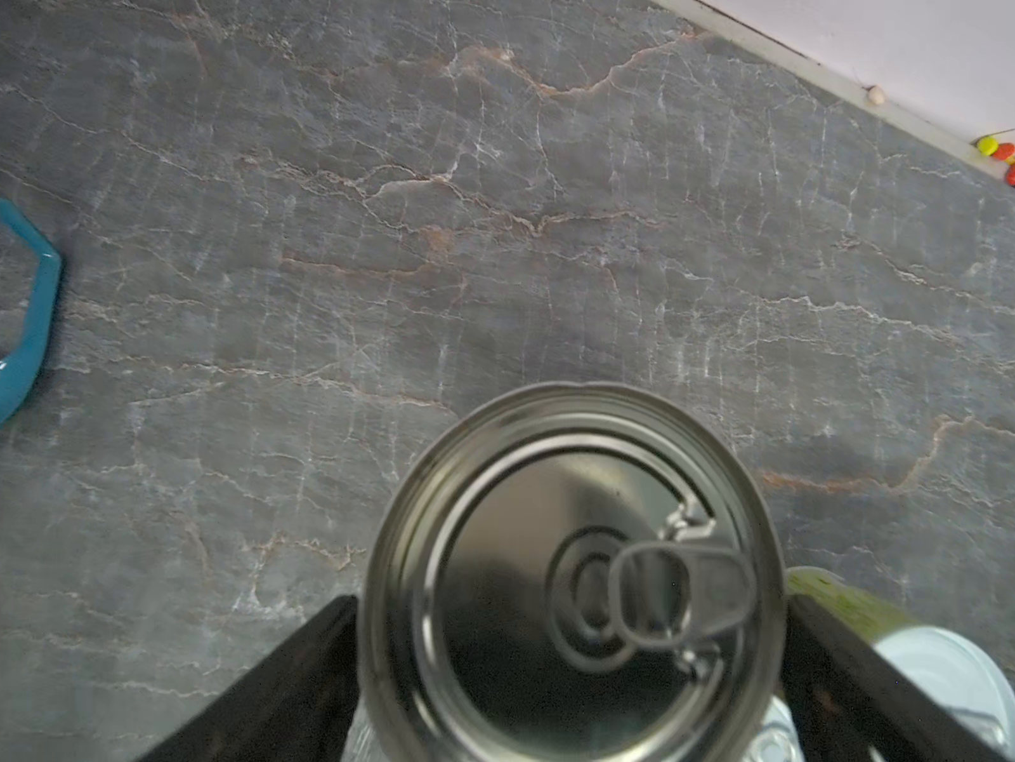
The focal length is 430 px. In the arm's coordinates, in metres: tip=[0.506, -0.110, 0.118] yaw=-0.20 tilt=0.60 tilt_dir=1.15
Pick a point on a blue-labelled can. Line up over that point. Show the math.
Blue-labelled can: pixel (569, 581)
Going straight down, the gripper lands at: (565, 617)
Error right in the picture ≈ 0.000 m
Error up in the picture ≈ 0.009 m
Picture right, in the arm's axes = (cos(yaw), sin(yaw)) = (cos(-0.20), sin(-0.20)) = (0.980, -0.199)
Picture up, in the arm's axes = (-sin(yaw), cos(yaw)) = (0.199, 0.980)
Move = error right × picture right + error up × picture up = 0.000 × (0.980, -0.199) + 0.009 × (0.199, 0.980) = (0.002, 0.009) m
Target = tip + move = (0.506, -0.110) + (0.002, 0.009) = (0.508, -0.101) m
Distance to move = √(0.002² + 0.009²) = 0.009 m
Already lined up (within 0.02 m)? 0.009 < 0.02, so yes
